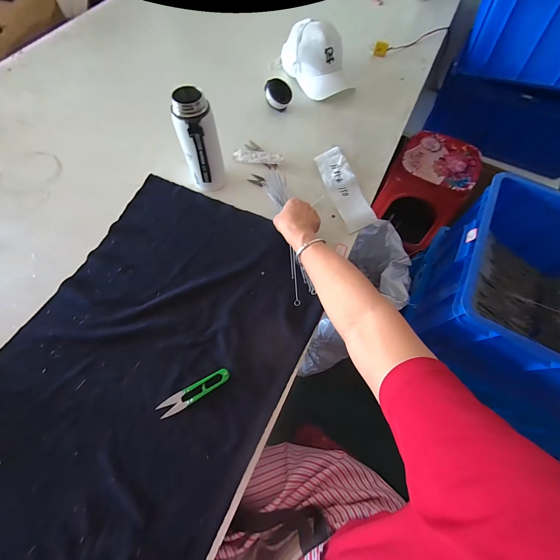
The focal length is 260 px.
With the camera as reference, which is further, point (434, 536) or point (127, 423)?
point (127, 423)

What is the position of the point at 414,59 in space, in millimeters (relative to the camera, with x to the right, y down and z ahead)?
(466, -761, 905)

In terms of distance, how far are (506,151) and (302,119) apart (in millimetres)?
1093

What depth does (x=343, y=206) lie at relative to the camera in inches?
23.82

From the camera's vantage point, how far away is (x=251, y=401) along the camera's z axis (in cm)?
42.8

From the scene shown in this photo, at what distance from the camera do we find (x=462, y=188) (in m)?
0.94

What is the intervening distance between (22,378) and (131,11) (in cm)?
132.2

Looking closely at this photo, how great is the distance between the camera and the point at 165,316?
0.49 m

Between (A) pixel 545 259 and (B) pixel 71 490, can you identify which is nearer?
(B) pixel 71 490

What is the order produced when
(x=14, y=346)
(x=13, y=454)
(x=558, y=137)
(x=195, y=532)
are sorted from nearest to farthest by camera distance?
(x=195, y=532), (x=13, y=454), (x=14, y=346), (x=558, y=137)

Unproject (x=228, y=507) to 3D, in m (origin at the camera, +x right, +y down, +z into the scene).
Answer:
(-0.072, 0.322, 0.370)

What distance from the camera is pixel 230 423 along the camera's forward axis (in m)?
0.42

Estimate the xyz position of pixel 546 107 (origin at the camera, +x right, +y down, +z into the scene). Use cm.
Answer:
(104.9, -68.1, 103.3)

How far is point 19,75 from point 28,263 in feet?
2.32

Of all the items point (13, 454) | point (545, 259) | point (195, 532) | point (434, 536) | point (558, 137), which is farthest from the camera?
point (558, 137)

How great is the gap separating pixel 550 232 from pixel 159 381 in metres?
0.99

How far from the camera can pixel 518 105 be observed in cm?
105.2

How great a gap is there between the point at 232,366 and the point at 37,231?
51.3cm

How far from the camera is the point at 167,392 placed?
16.99 inches

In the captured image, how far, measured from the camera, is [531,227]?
2.339 ft

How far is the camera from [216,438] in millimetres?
409

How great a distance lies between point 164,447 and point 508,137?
1.67m

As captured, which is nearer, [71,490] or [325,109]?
[71,490]
